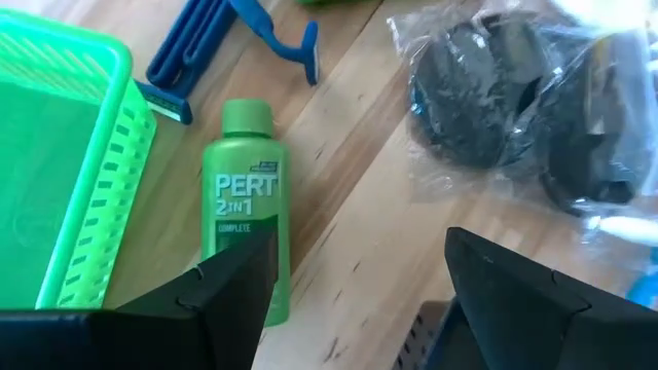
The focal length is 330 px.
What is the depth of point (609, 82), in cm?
16.2
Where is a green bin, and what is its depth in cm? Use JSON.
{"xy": [62, 175], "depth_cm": 15.6}
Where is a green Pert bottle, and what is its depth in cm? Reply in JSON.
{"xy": [244, 210], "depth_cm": 14.1}
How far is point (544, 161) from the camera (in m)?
0.159
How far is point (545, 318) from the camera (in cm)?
6.3
